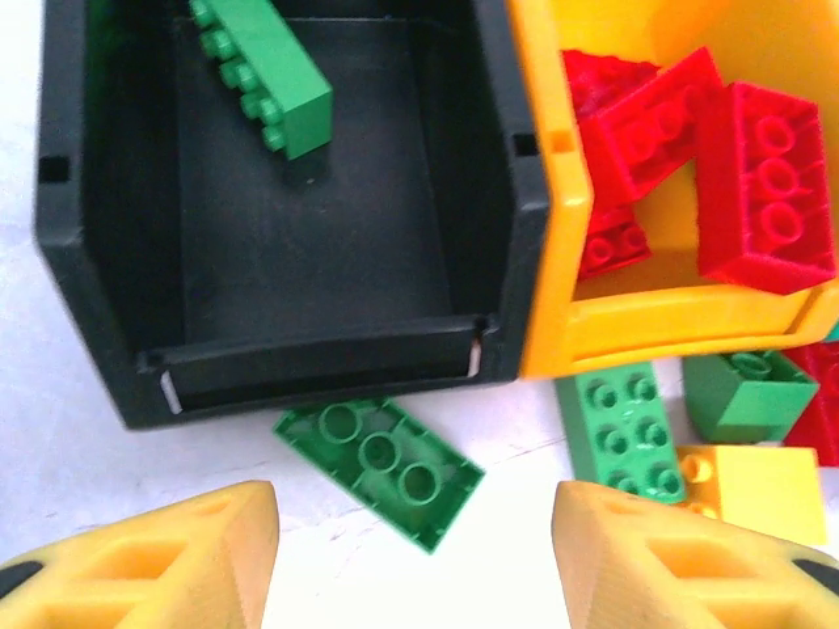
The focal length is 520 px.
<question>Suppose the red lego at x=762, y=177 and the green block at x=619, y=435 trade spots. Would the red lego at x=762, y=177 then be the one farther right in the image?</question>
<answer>no</answer>
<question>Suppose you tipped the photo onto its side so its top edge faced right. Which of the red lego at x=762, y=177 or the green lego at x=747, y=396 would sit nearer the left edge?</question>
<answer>the green lego</answer>
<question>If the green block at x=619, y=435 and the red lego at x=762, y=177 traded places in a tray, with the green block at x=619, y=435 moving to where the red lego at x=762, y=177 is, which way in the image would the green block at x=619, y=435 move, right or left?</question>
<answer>right</answer>
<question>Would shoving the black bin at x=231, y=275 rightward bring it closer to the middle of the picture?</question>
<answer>yes</answer>
